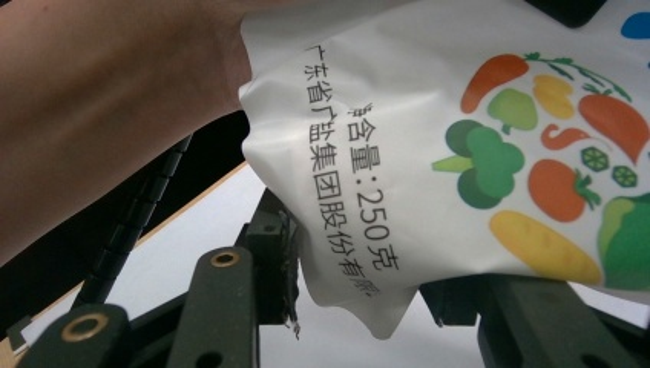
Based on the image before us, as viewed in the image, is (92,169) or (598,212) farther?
(92,169)

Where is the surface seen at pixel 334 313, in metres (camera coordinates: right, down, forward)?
(0.007, 0.088, 0.224)

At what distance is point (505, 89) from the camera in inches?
2.61

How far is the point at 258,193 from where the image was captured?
0.40 metres

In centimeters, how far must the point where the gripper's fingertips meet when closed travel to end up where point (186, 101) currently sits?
7.0

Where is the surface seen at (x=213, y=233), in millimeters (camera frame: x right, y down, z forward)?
(-116, 53, 349)

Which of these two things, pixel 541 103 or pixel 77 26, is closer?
pixel 541 103

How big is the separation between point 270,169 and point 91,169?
0.08 m

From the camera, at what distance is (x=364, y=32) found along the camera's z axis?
73 mm

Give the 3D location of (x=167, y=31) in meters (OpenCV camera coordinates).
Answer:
(-0.050, -0.049, 0.106)

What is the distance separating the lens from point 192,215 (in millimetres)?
399

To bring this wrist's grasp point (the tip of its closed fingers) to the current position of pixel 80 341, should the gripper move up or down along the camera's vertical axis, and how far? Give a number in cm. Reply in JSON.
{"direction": "down", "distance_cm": 1.8}

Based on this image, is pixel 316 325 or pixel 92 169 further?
pixel 316 325

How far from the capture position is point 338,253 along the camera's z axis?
0.243ft

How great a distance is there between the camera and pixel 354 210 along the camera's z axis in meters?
0.07

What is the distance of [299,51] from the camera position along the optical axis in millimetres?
79

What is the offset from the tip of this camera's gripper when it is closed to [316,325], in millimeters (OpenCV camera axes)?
(-14, 88, 108)

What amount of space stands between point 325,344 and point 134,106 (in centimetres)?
17.1

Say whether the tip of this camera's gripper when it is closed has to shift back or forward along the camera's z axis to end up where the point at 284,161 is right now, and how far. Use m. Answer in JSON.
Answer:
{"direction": "back", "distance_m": 0.039}

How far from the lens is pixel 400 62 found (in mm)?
71

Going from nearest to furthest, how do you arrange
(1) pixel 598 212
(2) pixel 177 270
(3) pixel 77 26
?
(1) pixel 598 212 < (3) pixel 77 26 < (2) pixel 177 270

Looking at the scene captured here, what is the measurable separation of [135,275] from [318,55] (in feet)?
1.09

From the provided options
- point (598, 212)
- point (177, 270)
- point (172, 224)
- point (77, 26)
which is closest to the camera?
point (598, 212)

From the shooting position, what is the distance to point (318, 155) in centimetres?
7.1

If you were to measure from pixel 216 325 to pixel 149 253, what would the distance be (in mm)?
346

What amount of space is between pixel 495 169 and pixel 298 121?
42mm

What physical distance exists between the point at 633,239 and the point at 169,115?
5.21 inches
